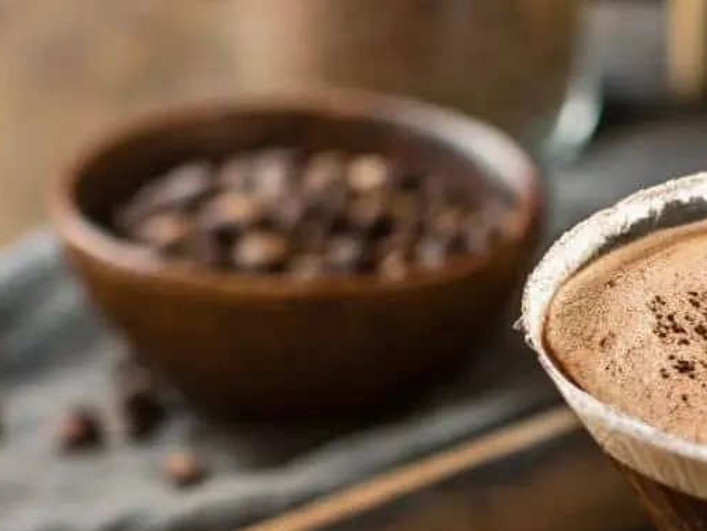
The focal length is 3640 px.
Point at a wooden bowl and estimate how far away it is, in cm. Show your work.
Pixel: (295, 313)
Edge pixels: (72, 263), (526, 256)
Apparent span = √((526 - 72)² + (263 - 256)²) = 454 px
Physical span ≈ 10.2 cm
Depth = focal length × physical span / apparent span = 3640 × 10.2 / 454 = 81.8 cm
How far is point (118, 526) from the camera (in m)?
0.76
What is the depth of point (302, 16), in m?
0.92
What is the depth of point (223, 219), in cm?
83.6
